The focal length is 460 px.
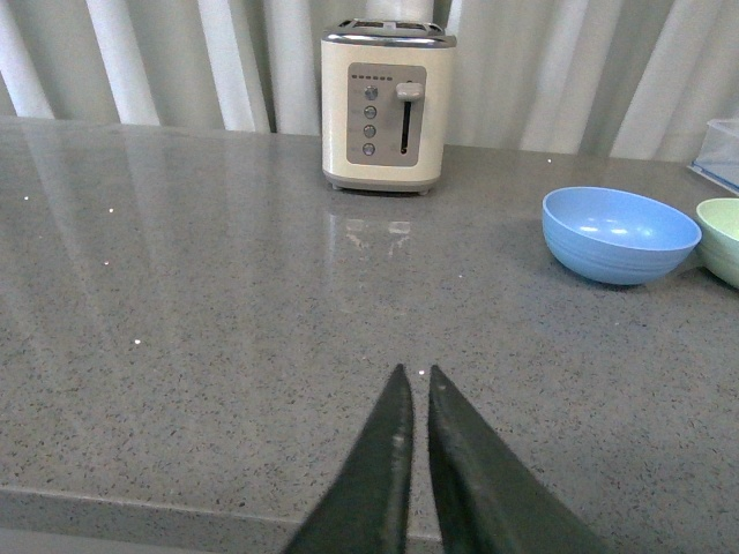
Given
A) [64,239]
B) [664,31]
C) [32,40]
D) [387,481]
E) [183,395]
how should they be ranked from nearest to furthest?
1. [387,481]
2. [183,395]
3. [64,239]
4. [664,31]
5. [32,40]

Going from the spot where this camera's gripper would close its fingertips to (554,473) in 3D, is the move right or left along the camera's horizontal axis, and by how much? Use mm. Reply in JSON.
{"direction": "right", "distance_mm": 95}

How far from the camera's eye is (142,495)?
0.762 feet

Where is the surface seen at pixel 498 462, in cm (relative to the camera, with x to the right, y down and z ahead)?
(2.0, 2.7, 7.0)

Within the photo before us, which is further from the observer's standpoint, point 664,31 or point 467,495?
point 664,31

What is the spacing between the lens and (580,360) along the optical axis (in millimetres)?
336

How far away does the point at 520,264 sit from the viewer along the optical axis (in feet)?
1.47

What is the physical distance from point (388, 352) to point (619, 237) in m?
0.30

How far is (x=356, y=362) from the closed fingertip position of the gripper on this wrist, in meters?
0.22

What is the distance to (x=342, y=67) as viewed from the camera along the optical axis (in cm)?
50.2

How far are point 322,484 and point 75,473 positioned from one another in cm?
13.0

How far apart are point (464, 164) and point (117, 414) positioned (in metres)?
0.59

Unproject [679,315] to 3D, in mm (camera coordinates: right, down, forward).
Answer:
(264, 27, 388)

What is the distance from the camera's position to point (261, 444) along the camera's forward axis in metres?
0.26

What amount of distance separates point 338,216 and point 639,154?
569 millimetres

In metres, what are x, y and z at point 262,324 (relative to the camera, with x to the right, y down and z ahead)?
(-0.082, 0.031, 0.354)

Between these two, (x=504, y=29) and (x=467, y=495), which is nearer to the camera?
(x=467, y=495)

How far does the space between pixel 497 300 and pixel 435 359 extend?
99 millimetres

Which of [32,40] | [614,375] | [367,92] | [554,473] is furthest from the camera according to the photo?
[32,40]

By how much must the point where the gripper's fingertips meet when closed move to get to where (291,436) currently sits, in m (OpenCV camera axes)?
(-0.054, 0.067, 0.165)

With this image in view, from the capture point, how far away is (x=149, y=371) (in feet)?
1.00

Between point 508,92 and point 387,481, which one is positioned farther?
point 508,92

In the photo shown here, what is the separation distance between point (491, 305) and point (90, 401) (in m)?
0.30

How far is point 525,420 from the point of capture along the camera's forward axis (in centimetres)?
28.5

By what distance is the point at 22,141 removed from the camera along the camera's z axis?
0.72 m

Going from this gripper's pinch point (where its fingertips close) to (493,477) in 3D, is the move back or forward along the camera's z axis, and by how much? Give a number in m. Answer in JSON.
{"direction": "back", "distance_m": 0.034}

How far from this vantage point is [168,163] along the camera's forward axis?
0.66m
